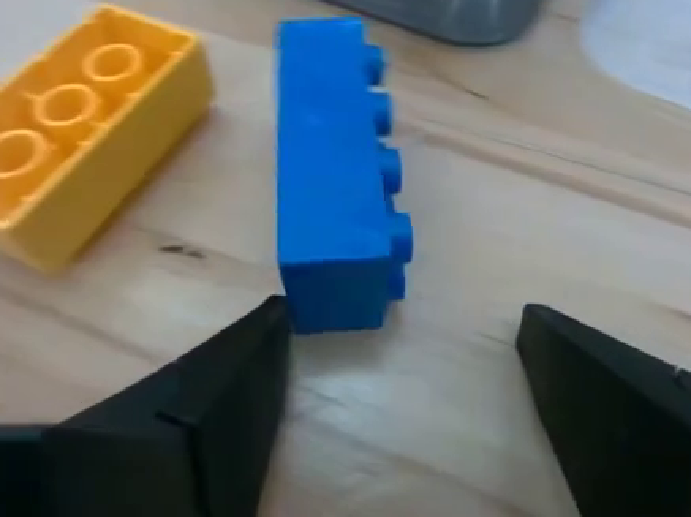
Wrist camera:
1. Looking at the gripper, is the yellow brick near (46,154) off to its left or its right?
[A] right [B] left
B
